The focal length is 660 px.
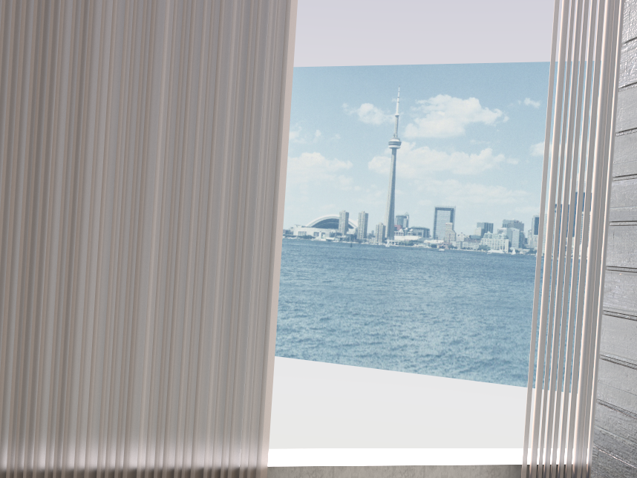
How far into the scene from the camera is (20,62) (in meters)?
1.97

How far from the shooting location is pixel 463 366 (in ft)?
100

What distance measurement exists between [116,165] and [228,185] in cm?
35

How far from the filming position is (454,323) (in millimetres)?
30678

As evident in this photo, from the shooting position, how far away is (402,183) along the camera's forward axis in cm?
3162

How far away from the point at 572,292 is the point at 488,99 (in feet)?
97.5

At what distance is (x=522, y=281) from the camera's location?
2979cm

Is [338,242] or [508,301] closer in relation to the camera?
[508,301]

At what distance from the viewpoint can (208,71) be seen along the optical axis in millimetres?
2083

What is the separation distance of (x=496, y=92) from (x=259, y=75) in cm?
3009

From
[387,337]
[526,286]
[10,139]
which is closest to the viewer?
[10,139]

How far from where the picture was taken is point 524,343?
97.4 ft

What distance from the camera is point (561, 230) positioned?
238cm

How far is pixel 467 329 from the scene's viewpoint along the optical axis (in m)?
30.5

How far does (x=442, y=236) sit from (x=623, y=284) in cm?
2960

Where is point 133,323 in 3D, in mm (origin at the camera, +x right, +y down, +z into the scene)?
(-576, 264, 2043)

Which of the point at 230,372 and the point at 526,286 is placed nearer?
the point at 230,372

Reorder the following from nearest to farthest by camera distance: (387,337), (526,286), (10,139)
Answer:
(10,139), (526,286), (387,337)

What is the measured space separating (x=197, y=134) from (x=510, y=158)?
97.3 feet

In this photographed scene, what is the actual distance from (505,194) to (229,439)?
1160 inches

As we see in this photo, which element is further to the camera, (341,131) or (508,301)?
(341,131)

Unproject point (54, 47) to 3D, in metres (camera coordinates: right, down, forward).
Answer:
(-0.80, -0.58, 2.00)

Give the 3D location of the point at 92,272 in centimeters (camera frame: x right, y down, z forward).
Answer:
(-70, 10, 203)
